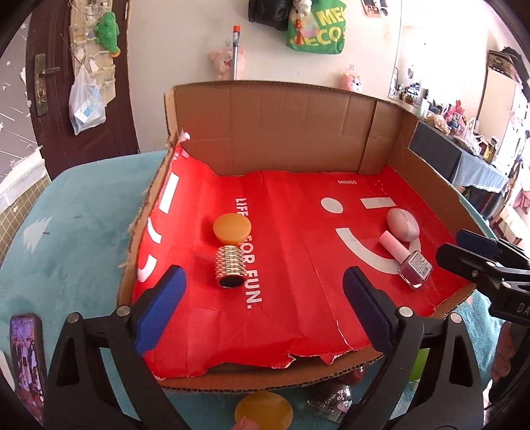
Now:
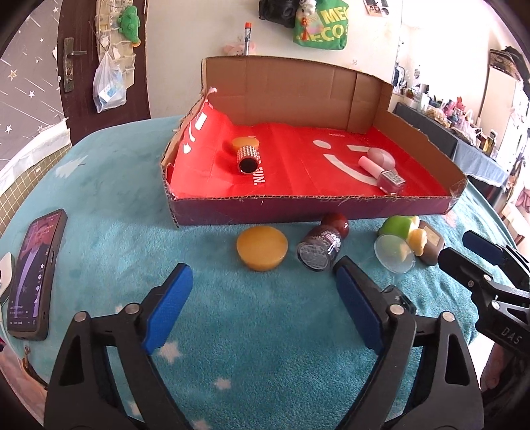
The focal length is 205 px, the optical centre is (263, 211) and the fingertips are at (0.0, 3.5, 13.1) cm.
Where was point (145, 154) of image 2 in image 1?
[109, 231]
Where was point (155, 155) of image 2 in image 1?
[120, 235]
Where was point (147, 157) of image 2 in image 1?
[112, 236]
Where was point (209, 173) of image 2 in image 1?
[186, 303]
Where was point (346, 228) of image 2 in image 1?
[361, 377]
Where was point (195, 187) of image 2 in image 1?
[170, 339]
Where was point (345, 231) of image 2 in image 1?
[358, 379]
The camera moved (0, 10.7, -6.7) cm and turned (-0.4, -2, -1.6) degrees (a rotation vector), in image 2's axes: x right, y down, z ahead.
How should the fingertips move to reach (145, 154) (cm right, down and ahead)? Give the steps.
In image 1: (109, 231)
Lens distortion: too large to triangulate
Depth by eye ≈ 27.2 cm
Right of the camera ≈ -18.3 cm
Down from the camera ≈ -8.8 cm
From the fingertips = (right, down, depth) - fingertips = (-18.3, -8.8, 27.2) - (0.0, 3.5, 13.1) = (-18.3, -12.3, 14.1) cm
Between the fingers? no
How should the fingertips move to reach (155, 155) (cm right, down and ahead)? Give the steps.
In image 1: (120, 235)
Lens distortion: too large to triangulate
Depth by eye ≈ 27.0 cm
Right of the camera ≈ -16.2 cm
Down from the camera ≈ -8.4 cm
From the fingertips = (right, down, depth) - fingertips = (-16.2, -8.4, 27.0) - (0.0, 3.5, 13.1) = (-16.2, -11.9, 13.9) cm
Between the fingers? no
